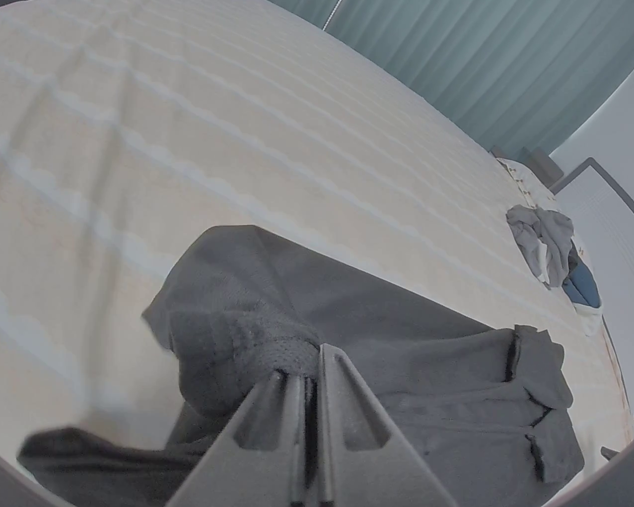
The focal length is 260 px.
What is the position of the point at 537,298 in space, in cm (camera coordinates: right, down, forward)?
(44.4, 10.5, 42.8)

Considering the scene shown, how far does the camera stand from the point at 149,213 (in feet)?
0.48

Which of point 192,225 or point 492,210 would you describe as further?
point 492,210

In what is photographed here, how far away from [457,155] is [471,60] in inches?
39.03

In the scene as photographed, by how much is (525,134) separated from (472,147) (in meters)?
0.88

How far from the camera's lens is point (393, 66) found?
3.958 ft

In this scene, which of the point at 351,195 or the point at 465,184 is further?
the point at 465,184

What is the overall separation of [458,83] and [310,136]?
149.2cm

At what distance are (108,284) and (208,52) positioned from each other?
0.35m

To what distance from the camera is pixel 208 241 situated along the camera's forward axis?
146 mm

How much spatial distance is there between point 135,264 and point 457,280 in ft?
1.05

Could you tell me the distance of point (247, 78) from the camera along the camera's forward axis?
0.29 m

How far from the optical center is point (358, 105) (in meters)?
0.45

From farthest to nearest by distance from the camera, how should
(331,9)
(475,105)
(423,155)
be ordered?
(475,105), (331,9), (423,155)

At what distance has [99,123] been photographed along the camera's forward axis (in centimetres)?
14.6

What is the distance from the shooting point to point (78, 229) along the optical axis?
0.379ft

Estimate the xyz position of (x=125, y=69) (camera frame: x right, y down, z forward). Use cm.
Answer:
(-20.2, -18.7, 18.5)

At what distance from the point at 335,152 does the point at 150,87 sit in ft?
0.73

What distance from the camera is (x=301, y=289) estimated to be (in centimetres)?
17.4

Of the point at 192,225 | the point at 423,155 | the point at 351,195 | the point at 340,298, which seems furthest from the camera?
the point at 423,155

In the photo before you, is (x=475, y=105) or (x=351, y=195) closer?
(x=351, y=195)

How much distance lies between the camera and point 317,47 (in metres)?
0.61

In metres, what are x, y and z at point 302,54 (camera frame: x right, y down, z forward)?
(-0.031, -0.461, 0.491)
